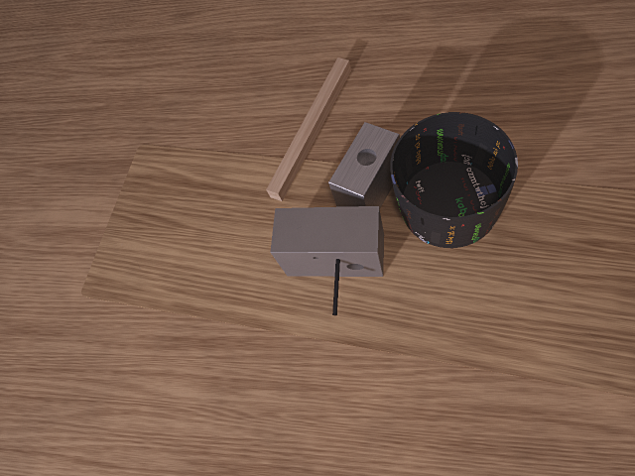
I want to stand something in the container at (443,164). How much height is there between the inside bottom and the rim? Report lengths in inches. ~3.2 inches.
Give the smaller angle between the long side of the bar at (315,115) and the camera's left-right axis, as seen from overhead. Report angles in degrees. ~65°.
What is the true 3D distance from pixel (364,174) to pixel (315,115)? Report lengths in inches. ~5.6 inches.
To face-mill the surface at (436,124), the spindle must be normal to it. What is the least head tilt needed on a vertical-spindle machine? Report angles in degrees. ~89°.
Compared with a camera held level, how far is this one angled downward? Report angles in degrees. ~64°.
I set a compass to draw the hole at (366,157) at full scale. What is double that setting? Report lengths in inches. ~0.8 inches.
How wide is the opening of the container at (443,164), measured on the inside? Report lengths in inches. ~4.5 inches.
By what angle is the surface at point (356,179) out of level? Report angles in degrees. ~0°.
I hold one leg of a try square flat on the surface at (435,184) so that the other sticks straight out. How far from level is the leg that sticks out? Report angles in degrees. ~90°.
